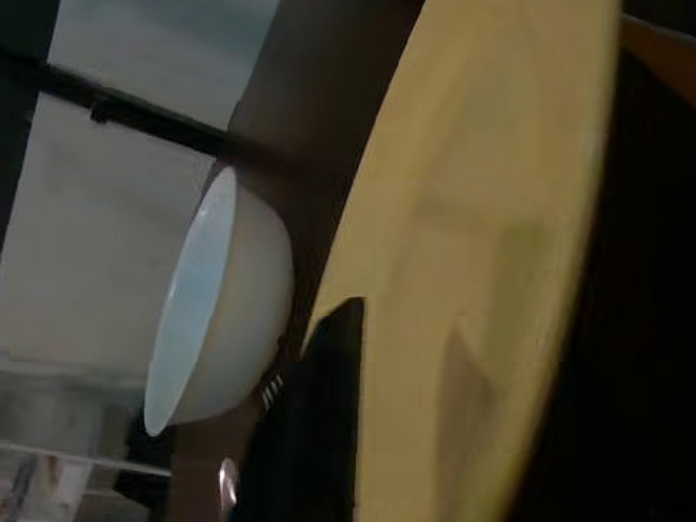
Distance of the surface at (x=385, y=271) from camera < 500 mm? yes
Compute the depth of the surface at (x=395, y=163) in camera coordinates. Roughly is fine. Close to 8 in.
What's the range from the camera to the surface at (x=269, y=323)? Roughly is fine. The camera is 12 in from the surface at (x=269, y=323).
